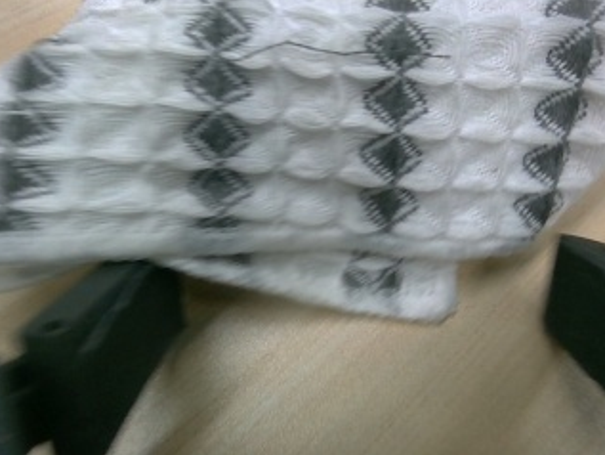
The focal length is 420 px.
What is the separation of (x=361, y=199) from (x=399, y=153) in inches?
0.43

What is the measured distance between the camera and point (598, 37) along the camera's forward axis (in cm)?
7.1

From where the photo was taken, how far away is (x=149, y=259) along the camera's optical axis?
75 mm

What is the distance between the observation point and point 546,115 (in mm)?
75

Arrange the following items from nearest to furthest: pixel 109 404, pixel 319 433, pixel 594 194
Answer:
pixel 109 404 → pixel 319 433 → pixel 594 194

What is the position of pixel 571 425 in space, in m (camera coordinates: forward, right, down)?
(0.086, 0.058, 0.043)

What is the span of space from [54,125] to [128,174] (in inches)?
0.58

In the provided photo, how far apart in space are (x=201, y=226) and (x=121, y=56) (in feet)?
0.103

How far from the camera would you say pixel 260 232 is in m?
0.077

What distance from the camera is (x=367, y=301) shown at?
0.087 meters

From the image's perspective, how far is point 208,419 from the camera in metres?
0.091

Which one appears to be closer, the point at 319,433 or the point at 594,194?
the point at 319,433

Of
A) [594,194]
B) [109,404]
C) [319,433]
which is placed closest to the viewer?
[109,404]

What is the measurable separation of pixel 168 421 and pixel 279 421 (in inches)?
0.94

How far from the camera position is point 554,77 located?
0.239 ft

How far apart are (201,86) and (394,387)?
73 millimetres

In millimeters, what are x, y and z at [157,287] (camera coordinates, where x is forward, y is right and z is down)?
(76, -26, 11)

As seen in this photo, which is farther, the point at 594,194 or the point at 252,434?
the point at 594,194

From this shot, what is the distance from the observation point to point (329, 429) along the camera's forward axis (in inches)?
3.49

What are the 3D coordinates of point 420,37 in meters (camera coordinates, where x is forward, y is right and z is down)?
(0.071, 0.021, -0.033)

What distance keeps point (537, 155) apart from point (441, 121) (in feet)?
0.068

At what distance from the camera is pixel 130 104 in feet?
0.233
